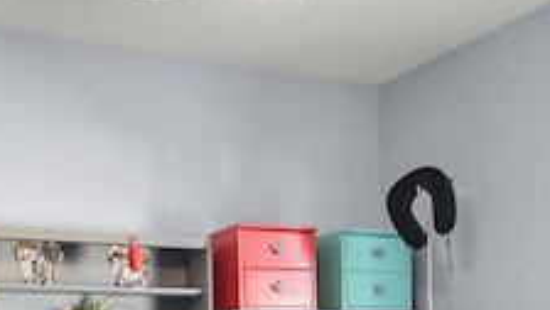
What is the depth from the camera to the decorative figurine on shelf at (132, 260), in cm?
448.4
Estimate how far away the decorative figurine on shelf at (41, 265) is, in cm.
436.7
